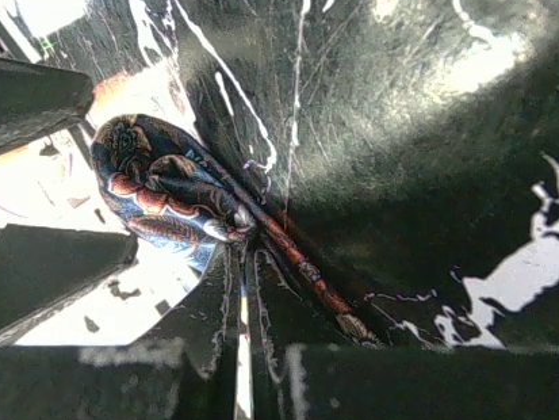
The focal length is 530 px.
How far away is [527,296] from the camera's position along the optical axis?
6.8 cm

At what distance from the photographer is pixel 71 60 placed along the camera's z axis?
0.260 meters

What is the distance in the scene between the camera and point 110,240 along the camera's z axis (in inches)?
7.37

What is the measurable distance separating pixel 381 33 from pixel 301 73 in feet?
0.072

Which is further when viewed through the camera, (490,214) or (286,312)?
(286,312)

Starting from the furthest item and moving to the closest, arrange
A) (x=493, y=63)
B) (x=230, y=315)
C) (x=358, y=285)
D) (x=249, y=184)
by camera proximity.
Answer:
(x=249, y=184) → (x=358, y=285) → (x=230, y=315) → (x=493, y=63)

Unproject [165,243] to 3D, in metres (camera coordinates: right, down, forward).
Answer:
(-0.032, 0.009, 0.148)

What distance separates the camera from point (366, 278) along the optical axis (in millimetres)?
109

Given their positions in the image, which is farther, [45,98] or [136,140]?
[136,140]

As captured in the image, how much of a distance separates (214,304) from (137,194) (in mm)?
52

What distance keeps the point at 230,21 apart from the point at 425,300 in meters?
0.058

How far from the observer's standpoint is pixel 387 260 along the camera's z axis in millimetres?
96

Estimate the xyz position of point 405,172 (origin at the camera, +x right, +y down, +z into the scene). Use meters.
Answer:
(0.017, -0.005, 0.074)

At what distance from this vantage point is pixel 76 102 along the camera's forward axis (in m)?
0.127

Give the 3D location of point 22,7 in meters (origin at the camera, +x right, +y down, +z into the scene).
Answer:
(-0.152, -0.119, 0.297)

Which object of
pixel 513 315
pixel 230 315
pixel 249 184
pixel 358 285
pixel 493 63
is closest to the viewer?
pixel 493 63

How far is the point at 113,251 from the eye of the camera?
0.184 metres

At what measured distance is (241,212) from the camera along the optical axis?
0.454ft

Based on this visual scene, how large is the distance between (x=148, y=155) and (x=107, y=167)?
11mm

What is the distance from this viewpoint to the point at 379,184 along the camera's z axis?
82mm

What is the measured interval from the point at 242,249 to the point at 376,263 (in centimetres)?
4.4

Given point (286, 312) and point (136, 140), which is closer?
point (286, 312)
